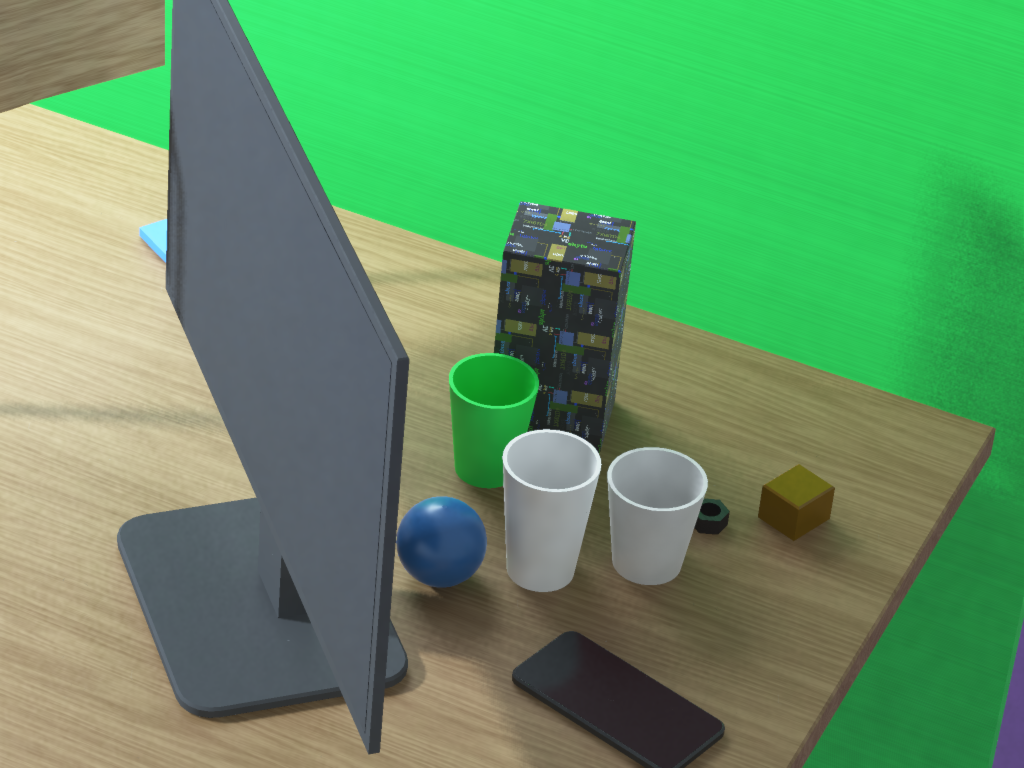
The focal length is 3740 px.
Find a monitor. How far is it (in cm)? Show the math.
Pixel: (280, 407)
Endpoints: (261, 709), (265, 74)
Apparent size = √((265 - 261)² + (709 - 74)²) = 635 px
Physical size ≈ 45.5 cm
Distance from the camera = focal length · physical size / apparent size = 3740 · 45.5 / 635 = 268.0 cm
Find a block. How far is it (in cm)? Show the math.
Pixel: (796, 502)
Endpoints: (778, 529), (814, 474)
Apparent size = √((814 - 778)² + (529 - 474)²) = 66 px
Physical size ≈ 5.0 cm
Distance from the camera = focal length · physical size / apparent size = 3740 · 5.0 / 66 = 283.3 cm
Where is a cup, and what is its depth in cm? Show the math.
Pixel: (488, 413)
Endpoints: (494, 353), (494, 487)
Apparent size = 487 - 353 = 134 px
Physical size ≈ 10.2 cm
Distance from the camera = focal length · physical size / apparent size = 3740 · 10.2 / 134 = 284.7 cm
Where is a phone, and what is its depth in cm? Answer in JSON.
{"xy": [618, 702], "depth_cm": 265.9}
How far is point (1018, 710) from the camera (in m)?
3.86
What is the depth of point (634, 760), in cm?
262.2
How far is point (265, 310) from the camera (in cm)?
256.5
